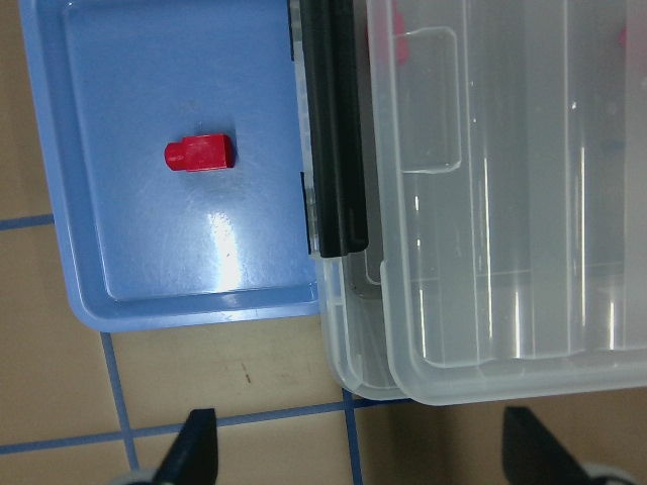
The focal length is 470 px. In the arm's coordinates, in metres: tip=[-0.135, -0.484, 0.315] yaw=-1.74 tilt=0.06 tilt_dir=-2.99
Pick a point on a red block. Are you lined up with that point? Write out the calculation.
Red block: pixel (200, 153)
Where the gripper would land: (340, 295)
Error right in the picture ≈ -0.121 m
Error up in the picture ≈ 0.097 m
Picture right, in the arm's axes = (cos(yaw), sin(yaw)) = (cos(-1.74), sin(-1.74)) = (-0.168, -0.986)
Picture up, in the arm's axes = (-sin(yaw), cos(yaw)) = (0.986, -0.168)
Move = error right × picture right + error up × picture up = -0.121 × (-0.168, -0.986) + 0.097 × (0.986, -0.168) = (0.116, 0.103) m
New position = tip + move = (-0.135, -0.484) + (0.116, 0.103) = (-0.019, -0.381) m
Distance to move = √(0.116² + 0.103²) = 0.155 m
Lined up (within 0.02 m)? 0.155 ≥ 0.02, so no
